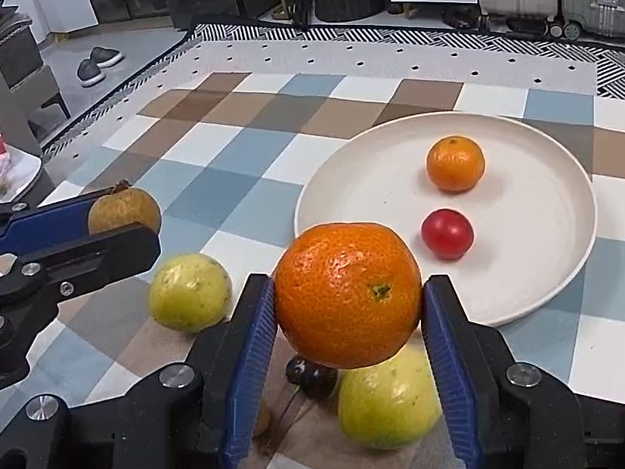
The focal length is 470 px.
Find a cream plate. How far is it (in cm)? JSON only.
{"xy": [529, 210], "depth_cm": 30.0}
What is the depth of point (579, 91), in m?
1.204
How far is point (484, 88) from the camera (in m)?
0.440
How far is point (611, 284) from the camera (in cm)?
24.5
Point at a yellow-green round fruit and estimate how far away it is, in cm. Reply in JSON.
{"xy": [189, 288], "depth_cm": 24.9}
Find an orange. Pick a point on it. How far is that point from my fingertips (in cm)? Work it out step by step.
Where the fingertips would meet: at (351, 303), depth ~ 12.9 cm
Orange: at (348, 281), depth ~ 11.0 cm
Forward = object depth - fingertip depth = 11.0 - 12.9 = -1.9 cm
Right of the fingertips ~ -0.1 cm
Down from the fingertips ~ -1.1 cm
Total distance = sqrt(forward**2 + right**2 + down**2) = sqrt((-1.9)**2 + (-0.1)**2 + (-1.1)**2) = 2.2 cm
